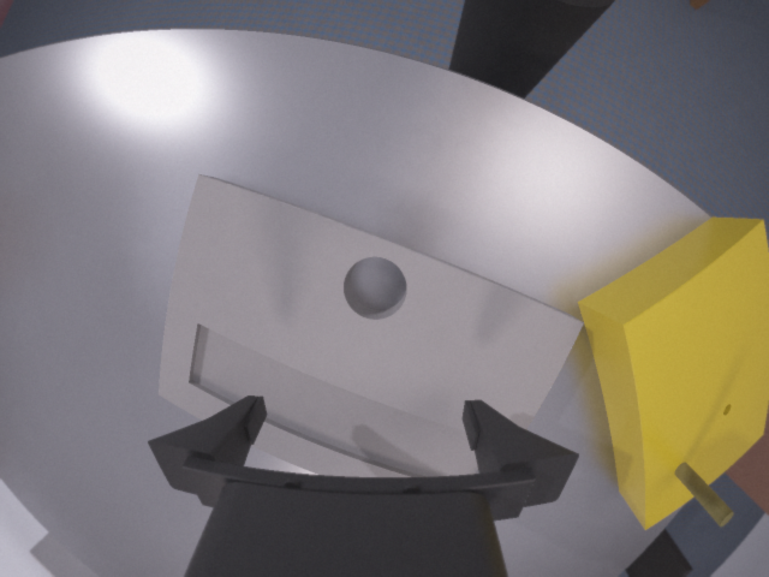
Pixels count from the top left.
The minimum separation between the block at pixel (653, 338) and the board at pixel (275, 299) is 0.3 inches.
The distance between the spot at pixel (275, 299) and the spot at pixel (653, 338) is 6.9 inches.
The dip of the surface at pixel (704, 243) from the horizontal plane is 90 deg.
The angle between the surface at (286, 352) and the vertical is 90 deg.
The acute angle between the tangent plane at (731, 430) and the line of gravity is 90 deg.
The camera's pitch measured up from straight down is 11 deg.
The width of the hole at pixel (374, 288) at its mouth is 1.1 inches.
